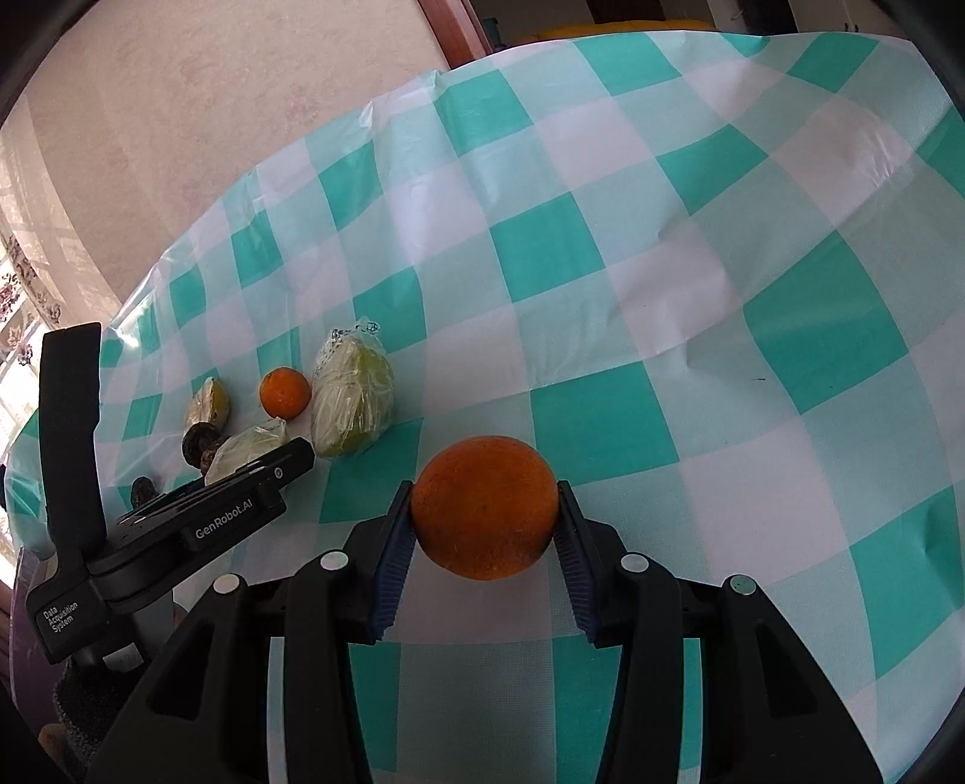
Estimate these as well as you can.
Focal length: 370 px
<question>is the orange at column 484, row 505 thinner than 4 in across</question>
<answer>Yes.</answer>
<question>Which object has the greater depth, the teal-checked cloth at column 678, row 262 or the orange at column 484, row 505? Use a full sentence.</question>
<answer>Depth comparison of the teal-checked cloth at column 678, row 262 and the orange at column 484, row 505: the farther is the teal-checked cloth.</answer>
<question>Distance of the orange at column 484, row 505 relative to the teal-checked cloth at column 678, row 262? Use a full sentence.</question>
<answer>The actual distance between the teal-checked cloth at column 678, row 262 and the orange at column 484, row 505 is close to 5.9 in.</answer>
